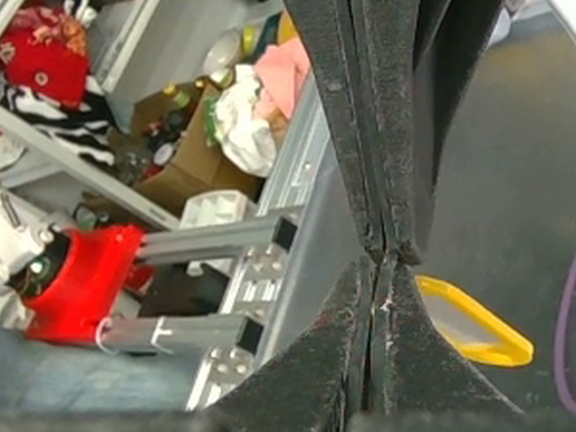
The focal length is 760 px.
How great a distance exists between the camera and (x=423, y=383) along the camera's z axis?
8.6 cm

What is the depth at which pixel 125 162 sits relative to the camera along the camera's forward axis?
220.2 centimetres

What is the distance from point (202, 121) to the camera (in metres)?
2.188

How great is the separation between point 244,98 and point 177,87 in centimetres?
27.7

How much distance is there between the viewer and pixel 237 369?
0.779 m

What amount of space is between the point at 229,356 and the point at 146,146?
1560 mm

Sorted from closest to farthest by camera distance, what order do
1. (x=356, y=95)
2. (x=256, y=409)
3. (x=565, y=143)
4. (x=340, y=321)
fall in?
(x=256, y=409) < (x=340, y=321) < (x=356, y=95) < (x=565, y=143)

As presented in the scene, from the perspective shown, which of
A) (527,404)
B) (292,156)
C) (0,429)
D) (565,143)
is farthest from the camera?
(292,156)

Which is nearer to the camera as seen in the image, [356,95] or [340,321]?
[340,321]

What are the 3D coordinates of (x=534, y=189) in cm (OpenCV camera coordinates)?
(21.0, -2.2, 62.2)

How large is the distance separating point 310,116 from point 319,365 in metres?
0.840

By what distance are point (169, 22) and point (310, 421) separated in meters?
2.759

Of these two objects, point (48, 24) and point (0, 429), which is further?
point (48, 24)

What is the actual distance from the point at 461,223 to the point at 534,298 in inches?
4.59

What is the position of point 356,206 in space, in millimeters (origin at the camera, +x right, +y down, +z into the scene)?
(13, -2, 143)

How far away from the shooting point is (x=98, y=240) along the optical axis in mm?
1001

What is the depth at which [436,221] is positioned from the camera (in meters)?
0.689

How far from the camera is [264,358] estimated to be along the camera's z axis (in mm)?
761

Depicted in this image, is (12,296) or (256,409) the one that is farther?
(12,296)

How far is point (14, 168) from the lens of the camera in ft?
7.133

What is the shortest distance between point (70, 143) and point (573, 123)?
1.626 metres

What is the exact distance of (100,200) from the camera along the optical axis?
2.259m

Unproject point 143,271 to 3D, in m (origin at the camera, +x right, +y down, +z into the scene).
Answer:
(-0.181, 0.070, 1.012)
